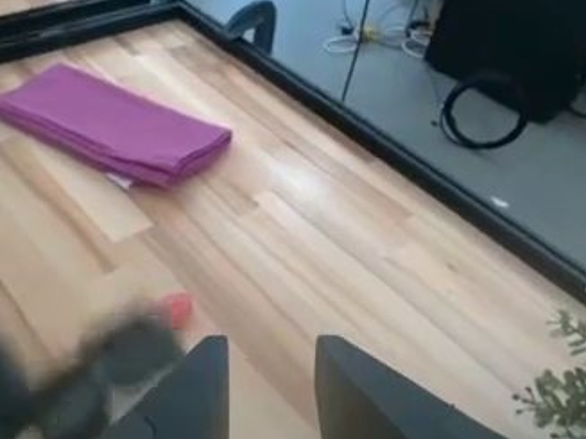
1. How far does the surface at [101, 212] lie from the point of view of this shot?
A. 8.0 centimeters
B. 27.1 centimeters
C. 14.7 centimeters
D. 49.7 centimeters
D
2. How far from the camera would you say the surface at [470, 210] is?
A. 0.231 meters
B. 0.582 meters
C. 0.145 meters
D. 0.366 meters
B
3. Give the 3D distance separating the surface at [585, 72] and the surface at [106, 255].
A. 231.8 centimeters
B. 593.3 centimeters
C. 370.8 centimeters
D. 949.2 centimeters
A
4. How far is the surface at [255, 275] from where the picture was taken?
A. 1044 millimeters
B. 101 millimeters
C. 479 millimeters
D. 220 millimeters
C
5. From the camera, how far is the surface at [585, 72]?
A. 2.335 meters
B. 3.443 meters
A
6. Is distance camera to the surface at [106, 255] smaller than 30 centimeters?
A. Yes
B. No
B
